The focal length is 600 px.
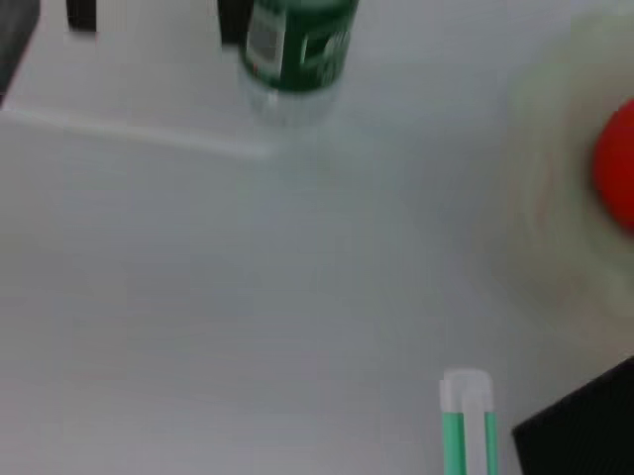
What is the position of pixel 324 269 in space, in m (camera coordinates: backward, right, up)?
(-0.322, 0.001, -0.017)

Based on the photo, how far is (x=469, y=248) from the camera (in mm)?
341

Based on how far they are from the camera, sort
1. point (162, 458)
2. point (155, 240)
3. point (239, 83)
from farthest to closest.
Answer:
1. point (239, 83)
2. point (155, 240)
3. point (162, 458)

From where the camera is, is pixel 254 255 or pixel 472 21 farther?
pixel 472 21

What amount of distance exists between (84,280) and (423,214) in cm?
18.6

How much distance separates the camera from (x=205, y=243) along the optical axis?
320 millimetres

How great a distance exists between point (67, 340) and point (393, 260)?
17.0 centimetres

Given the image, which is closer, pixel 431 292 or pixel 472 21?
pixel 431 292

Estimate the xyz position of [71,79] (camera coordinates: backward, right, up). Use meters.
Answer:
(-0.360, -0.150, 0.095)

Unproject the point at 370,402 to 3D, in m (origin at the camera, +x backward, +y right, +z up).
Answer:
(-0.291, 0.023, -0.079)

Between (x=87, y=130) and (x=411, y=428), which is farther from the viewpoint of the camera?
(x=87, y=130)

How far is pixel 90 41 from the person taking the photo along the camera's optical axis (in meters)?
0.377

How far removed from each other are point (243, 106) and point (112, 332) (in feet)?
0.513

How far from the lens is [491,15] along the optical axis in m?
0.433

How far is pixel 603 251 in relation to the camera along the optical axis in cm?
34.6

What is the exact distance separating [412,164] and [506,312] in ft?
0.338

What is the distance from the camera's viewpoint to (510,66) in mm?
411

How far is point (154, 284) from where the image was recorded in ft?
1.003

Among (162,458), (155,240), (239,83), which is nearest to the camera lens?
(162,458)

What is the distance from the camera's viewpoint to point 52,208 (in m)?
0.318

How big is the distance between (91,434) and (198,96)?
201 mm

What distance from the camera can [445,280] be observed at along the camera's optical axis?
0.329 meters

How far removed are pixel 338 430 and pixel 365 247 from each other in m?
0.100
